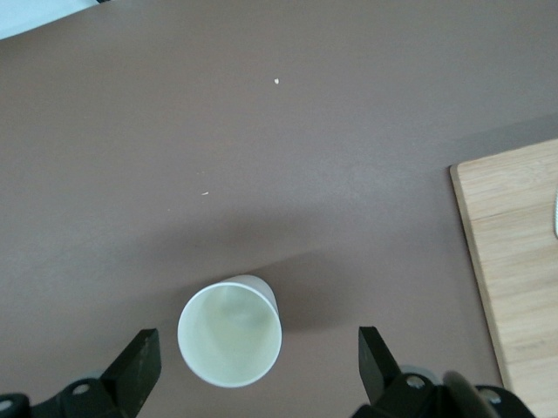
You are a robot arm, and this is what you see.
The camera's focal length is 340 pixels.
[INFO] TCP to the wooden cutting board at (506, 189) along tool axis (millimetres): 134
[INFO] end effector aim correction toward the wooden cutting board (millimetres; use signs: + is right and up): (209, 63)
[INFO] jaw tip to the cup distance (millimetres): 167
